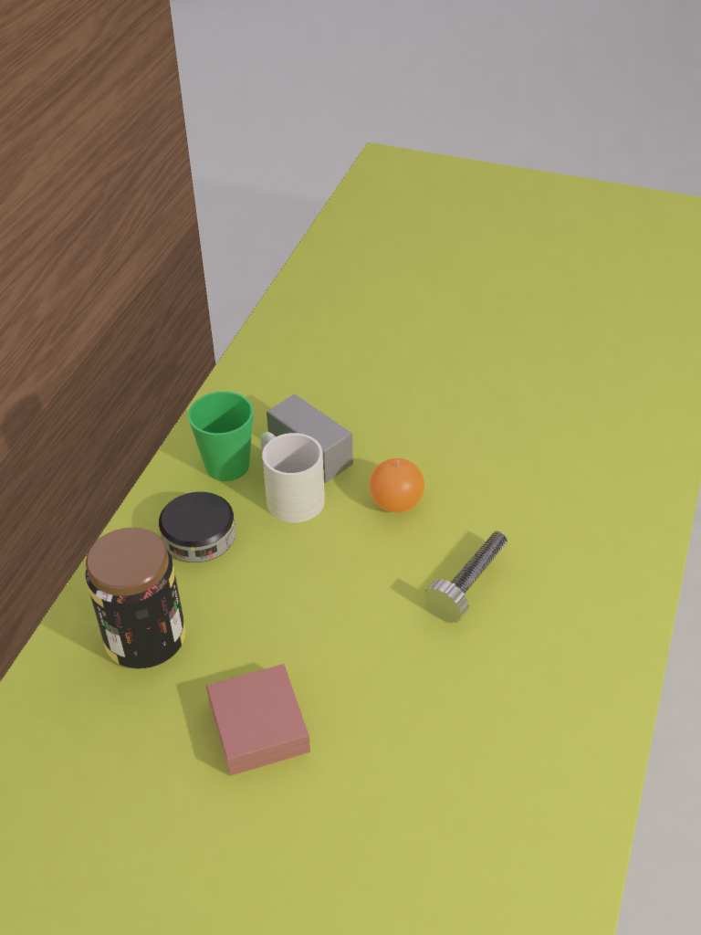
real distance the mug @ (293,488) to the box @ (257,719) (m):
0.29
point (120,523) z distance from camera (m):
1.32
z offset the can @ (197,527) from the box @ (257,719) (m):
0.17
